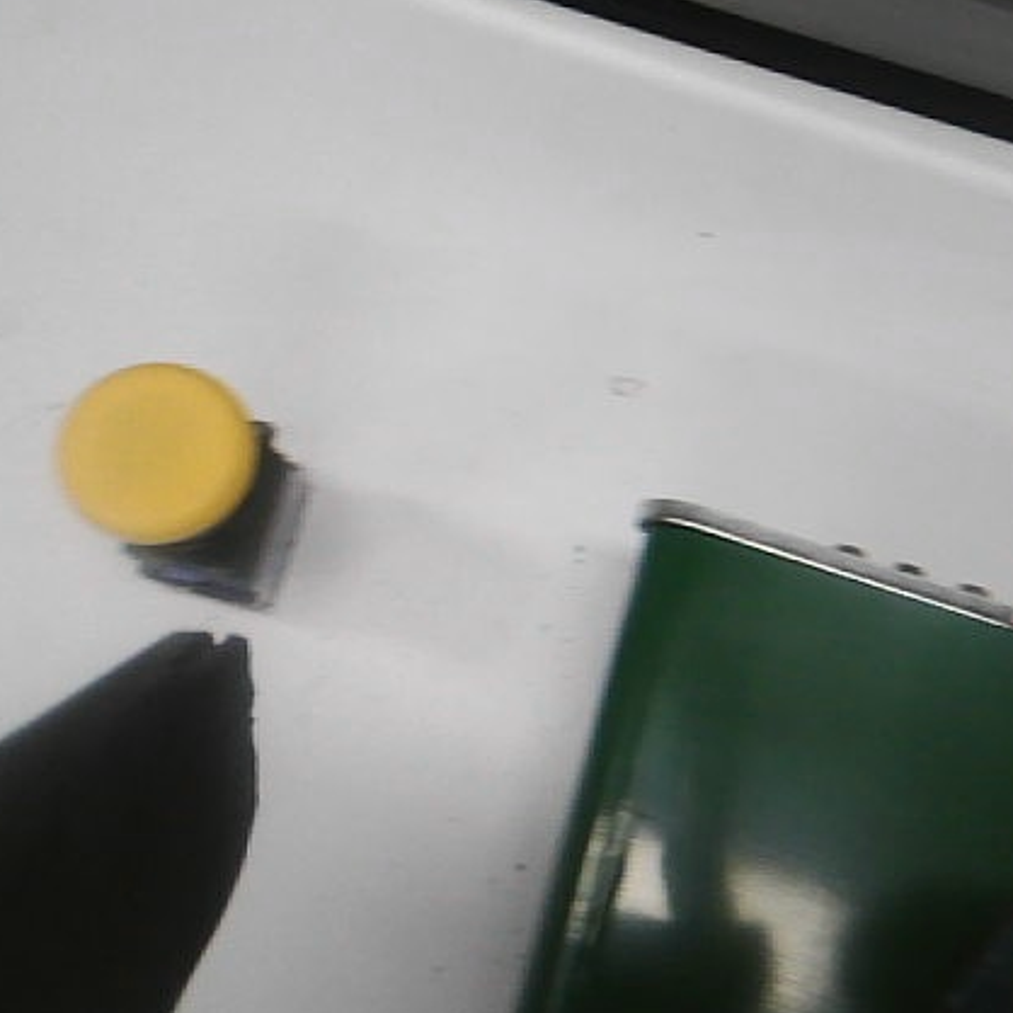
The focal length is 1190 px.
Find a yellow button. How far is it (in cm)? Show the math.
Pixel: (158, 447)
Endpoints: (91, 520), (225, 386)
Size in the image = √((225 - 91)² + (520 - 386)²) = 190 px
Real size ≈ 3.6 cm
Distance = focal length × real size / size in the image = 1190 × 3.6 / 190 = 22.5 cm
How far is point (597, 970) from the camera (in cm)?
22.4
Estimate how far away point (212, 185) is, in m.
0.340
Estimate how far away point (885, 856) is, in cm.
23.7
